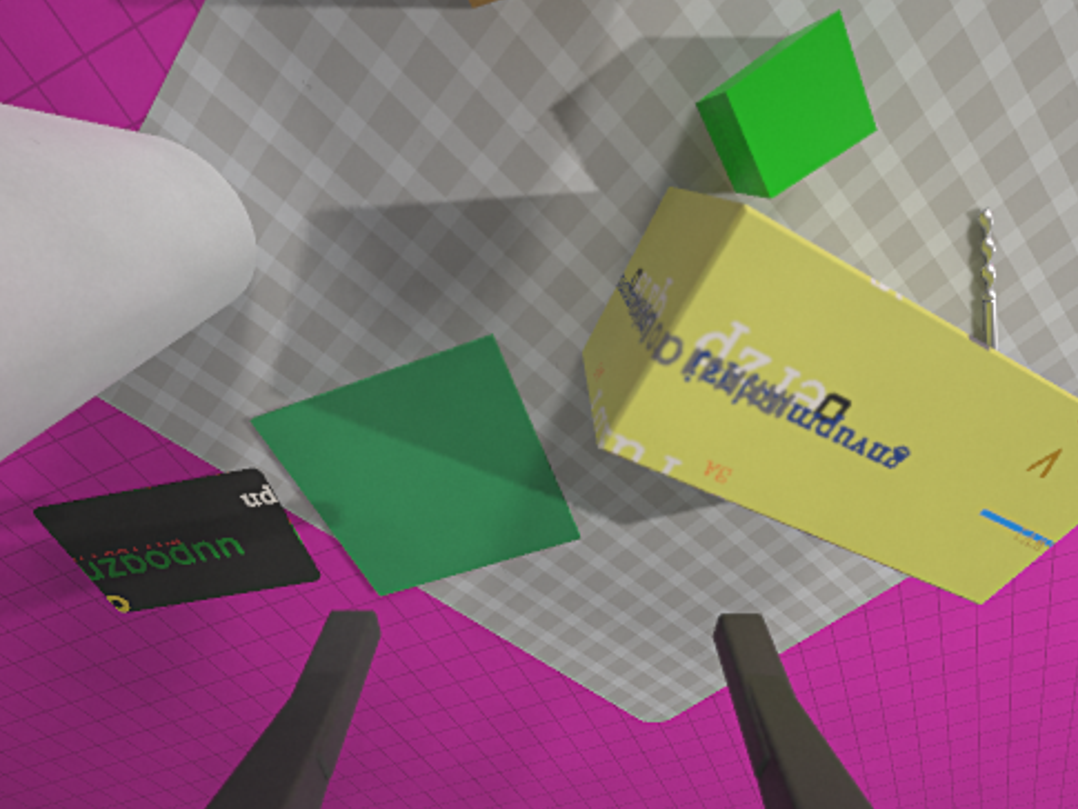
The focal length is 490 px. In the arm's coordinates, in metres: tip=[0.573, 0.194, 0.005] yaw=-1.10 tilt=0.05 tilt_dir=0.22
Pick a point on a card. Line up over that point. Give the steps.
Card: pixel (183, 541)
Where the gripper would land: (549, 444)
Error right in the picture ≈ -0.136 m
Error up in the picture ≈ -0.043 m
Picture right, in the arm's axes = (cos(yaw), sin(yaw)) = (cos(-1.10), sin(-1.10)) = (0.454, -0.891)
Picture up, in the arm's axes = (-sin(yaw), cos(yaw)) = (0.891, 0.454)
Move = error right × picture right + error up × picture up = -0.136 × (0.454, -0.891) + (-0.043) × (0.891, 0.454) = (-0.100, 0.102) m
New position = tip + move = (0.573, 0.194) + (-0.100, 0.102) = (0.473, 0.296) m
Distance to move = √((-0.100)² + 0.102²) = 0.143 m
Lined up already (within 0.02 m)? 0.143 ≥ 0.02, so no
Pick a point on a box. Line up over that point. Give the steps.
Box: pixel (841, 403)
Where the gripper would land: (549, 444)
Error right in the picture ≈ 0.057 m
Error up in the picture ≈ 0.045 m
Picture right, in the arm's axes = (cos(yaw), sin(yaw)) = (cos(-1.10), sin(-1.10)) = (0.454, -0.891)
Picture up, in the arm's axes = (-sin(yaw), cos(yaw)) = (0.891, 0.454)
Move = error right × picture right + error up × picture up = 0.057 × (0.454, -0.891) + 0.045 × (0.891, 0.454) = (0.066, -0.030) m
New position = tip + move = (0.573, 0.194) + (0.066, -0.030) = (0.639, 0.164) m
Distance to move = √(0.066² + (-0.030)²) = 0.072 m
Lined up already (within 0.02 m)? 0.072 ≥ 0.02, so no
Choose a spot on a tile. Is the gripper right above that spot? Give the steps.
Tile: pixel (425, 467)
Where the gripper would land: (549, 444)
Error right in the picture ≈ -0.043 m
Error up in the picture ≈ -0.008 m
Picture right, in the arm's axes = (cos(yaw), sin(yaw)) = (cos(-1.10), sin(-1.10)) = (0.454, -0.891)
Picture up, in the arm's axes = (-sin(yaw), cos(yaw)) = (0.891, 0.454)
Move = error right × picture right + error up × picture up = -0.043 × (0.454, -0.891) + (-0.008) × (0.891, 0.454) = (-0.027, 0.035) m
New position = tip + move = (0.573, 0.194) + (-0.027, 0.035) = (0.546, 0.229) m
Distance to move = √((-0.027)² + 0.035²) = 0.044 m
Lined up (within 0.02 m)? 0.044 ≥ 0.02, so no
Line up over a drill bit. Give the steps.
Drill bit: pixel (987, 278)
Where the gripper would land: (549, 444)
Error right in the picture ≈ 0.128 m
Error up in the picture ≈ 0.059 m
Picture right, in the arm's axes = (cos(yaw), sin(yaw)) = (cos(-1.10), sin(-1.10)) = (0.454, -0.891)
Picture up, in the arm's axes = (-sin(yaw), cos(yaw)) = (0.891, 0.454)
Move = error right × picture right + error up × picture up = 0.128 × (0.454, -0.891) + 0.059 × (0.891, 0.454) = (0.111, -0.087) m
New position = tip + move = (0.573, 0.194) + (0.111, -0.087) = (0.684, 0.107) m
Distance to move = √(0.111² + (-0.087)²) = 0.141 m
Lined up already (within 0.02 m)? 0.141 ≥ 0.02, so no
